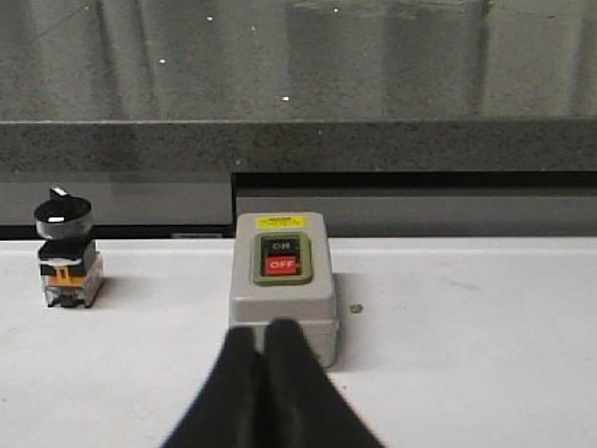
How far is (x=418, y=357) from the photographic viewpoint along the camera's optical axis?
41.8 centimetres

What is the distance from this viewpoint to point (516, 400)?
38.7 centimetres

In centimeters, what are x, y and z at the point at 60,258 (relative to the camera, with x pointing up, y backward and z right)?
(-2.2, -43.8, -14.8)

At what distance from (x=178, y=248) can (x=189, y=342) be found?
115 mm

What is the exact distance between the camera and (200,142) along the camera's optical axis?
498 millimetres

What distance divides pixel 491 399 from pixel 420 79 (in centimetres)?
28.5

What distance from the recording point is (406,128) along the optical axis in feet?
1.620

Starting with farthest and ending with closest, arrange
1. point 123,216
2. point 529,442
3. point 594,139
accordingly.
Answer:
point 123,216 → point 594,139 → point 529,442

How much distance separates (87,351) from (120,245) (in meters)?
0.126

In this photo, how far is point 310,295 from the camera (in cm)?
38.5

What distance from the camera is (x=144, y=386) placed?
0.394 metres

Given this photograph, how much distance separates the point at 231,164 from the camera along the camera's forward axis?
0.506m

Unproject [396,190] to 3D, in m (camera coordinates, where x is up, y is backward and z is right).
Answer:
(0.025, -0.532, 0.072)

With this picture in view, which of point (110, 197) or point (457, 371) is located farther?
point (110, 197)

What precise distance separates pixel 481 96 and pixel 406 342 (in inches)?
8.36

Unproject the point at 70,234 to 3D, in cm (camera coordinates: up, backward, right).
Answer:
(-0.6, -43.3, -14.0)

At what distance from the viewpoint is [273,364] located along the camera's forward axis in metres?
0.097

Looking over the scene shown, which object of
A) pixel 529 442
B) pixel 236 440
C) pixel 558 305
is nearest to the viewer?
pixel 236 440

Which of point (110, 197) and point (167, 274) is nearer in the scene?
point (167, 274)

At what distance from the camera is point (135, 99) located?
537 mm

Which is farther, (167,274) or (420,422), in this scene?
(167,274)

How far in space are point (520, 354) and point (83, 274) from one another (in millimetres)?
266

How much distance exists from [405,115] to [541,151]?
9.6 cm
